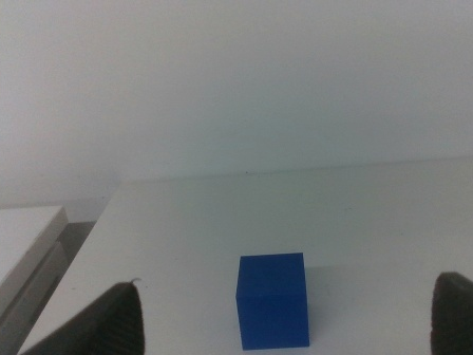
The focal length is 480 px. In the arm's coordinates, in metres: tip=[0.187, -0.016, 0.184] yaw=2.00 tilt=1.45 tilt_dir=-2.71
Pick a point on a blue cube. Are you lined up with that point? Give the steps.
Blue cube: at (273, 301)
Spot straight below the gripper: below the image
Error right in the image ≈ -0.005 m
Error up in the image ≈ 0.171 m
Image right, in the arm's axes = (cos(yaw), sin(yaw)) = (cos(2.00), sin(2.00)) = (-0.416, 0.909)
Image up, in the arm's axes = (-sin(yaw), cos(yaw)) = (-0.909, -0.416)
Move = error right × image right + error up × image up = -0.005 × (-0.416, 0.909) + 0.171 × (-0.909, -0.416) = (-0.153, -0.076) m
Goal = tip + move = (0.187, -0.016) + (-0.153, -0.076) = (0.034, -0.092) m
Distance to move = √((-0.153)² + (-0.076)²) = 0.171 m
Lined up (within 0.02 m)? 0.171 ≥ 0.02, so no
